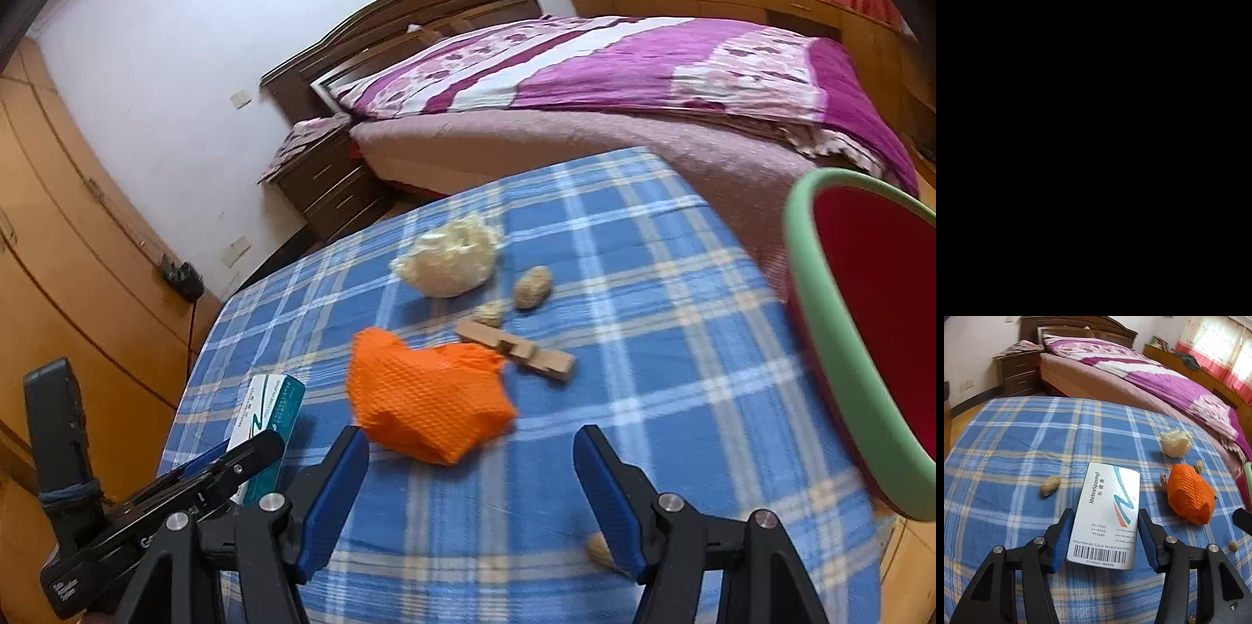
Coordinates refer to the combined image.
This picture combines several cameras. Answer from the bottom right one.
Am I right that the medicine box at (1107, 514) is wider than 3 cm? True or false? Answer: true
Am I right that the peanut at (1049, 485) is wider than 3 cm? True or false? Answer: false
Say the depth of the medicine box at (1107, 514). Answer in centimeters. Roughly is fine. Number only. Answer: 11
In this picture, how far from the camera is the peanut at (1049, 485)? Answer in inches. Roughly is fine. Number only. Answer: 6
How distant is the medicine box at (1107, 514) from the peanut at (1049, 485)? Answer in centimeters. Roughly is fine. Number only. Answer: 7
